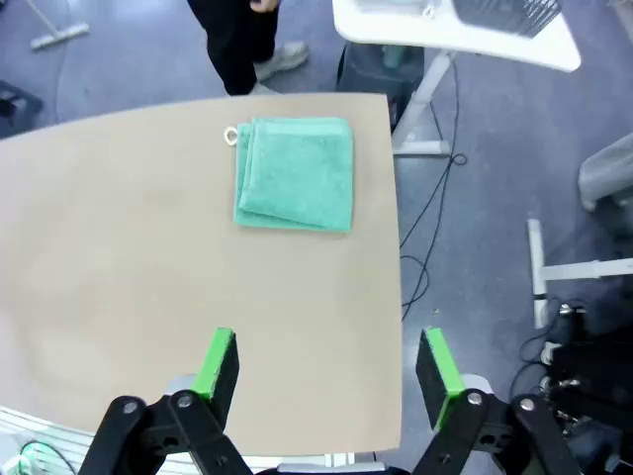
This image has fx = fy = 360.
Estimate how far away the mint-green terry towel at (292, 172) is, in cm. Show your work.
Actual size: about 18.3 cm
Edges: (236, 171), (352, 175)
Size in the image = sqrt((352 - 236)^2 + (175 - 171)^2) = 116 px
Distance from the camera = focal length * actual size / size in the image = 360 * 18.3 / 116 = 56.8 cm
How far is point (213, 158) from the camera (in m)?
0.563
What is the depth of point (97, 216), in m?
0.549
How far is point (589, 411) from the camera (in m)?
0.999
